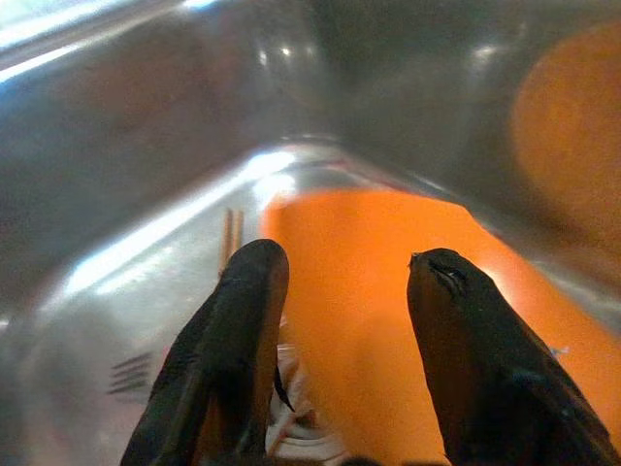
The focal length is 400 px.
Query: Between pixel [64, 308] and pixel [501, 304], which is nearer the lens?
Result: pixel [501, 304]
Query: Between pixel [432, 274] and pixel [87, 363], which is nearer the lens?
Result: pixel [432, 274]
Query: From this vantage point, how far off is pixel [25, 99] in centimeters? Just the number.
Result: 24.4
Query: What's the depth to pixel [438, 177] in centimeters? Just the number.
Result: 29.0
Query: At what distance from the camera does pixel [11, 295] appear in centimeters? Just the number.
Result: 26.4
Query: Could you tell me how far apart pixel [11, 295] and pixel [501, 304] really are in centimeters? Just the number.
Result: 30.8
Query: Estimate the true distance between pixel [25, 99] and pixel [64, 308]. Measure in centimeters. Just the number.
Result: 14.5
